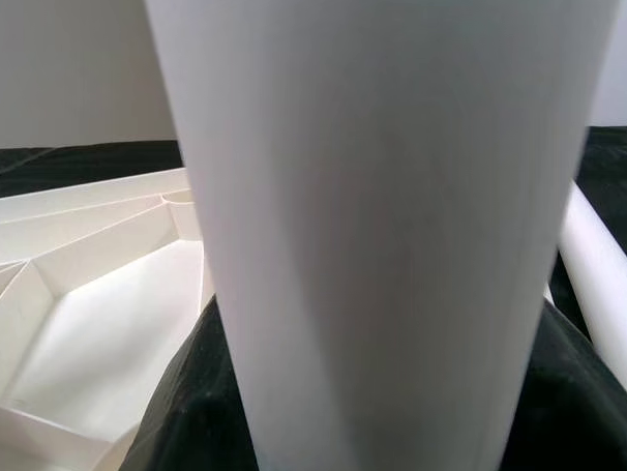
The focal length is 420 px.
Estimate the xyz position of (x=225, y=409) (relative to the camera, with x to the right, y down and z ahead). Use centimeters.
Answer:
(-1.2, 2.4, 5.8)

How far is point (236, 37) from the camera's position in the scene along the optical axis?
41mm

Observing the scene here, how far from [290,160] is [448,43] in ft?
0.062

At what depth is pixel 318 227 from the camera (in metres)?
0.047

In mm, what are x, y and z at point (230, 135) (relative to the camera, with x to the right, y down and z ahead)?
(-9, -11, 46)

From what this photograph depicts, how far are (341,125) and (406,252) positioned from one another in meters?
0.016

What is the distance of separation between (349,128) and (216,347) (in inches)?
1.55

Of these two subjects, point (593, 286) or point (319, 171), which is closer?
point (319, 171)

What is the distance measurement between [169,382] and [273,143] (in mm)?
40

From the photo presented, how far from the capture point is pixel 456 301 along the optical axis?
51 millimetres

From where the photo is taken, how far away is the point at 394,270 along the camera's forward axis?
4.8 cm

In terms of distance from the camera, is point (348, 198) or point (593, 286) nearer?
point (348, 198)

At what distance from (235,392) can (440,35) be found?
5.1 cm

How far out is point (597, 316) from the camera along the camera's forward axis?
207mm

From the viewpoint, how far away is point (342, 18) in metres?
0.038

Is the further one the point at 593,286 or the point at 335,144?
the point at 593,286

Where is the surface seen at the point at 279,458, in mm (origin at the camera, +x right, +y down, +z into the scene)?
(-5, 32, 61)

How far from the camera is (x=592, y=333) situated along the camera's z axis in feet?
0.676

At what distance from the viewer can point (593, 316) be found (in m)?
0.210

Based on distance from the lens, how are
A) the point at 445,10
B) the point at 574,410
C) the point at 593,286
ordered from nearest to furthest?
the point at 445,10, the point at 574,410, the point at 593,286

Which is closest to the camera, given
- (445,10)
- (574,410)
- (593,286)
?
(445,10)

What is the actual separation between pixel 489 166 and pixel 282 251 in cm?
2.5

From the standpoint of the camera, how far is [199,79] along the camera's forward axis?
0.045 metres
